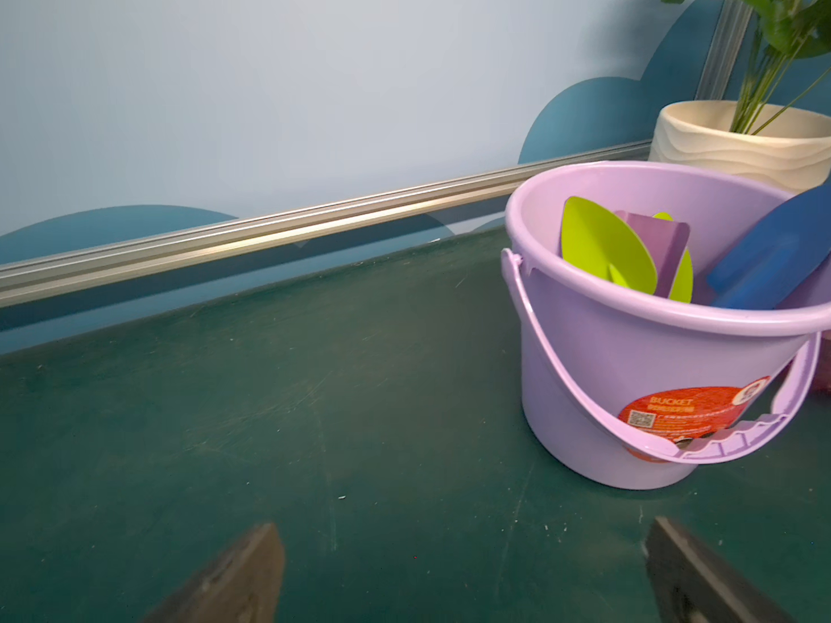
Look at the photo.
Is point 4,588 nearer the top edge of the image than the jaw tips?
No.

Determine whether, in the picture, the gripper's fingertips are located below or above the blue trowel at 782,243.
In the picture, the gripper's fingertips are below the blue trowel at 782,243.

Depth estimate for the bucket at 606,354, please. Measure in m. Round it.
It's 0.20 m away.

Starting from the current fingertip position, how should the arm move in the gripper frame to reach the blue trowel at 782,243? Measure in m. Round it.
Estimate: 0.21 m right, 0.01 m up and 0.18 m forward.

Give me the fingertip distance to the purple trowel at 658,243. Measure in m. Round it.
0.28 m in a straight line.

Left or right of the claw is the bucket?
Right, judging by the image.

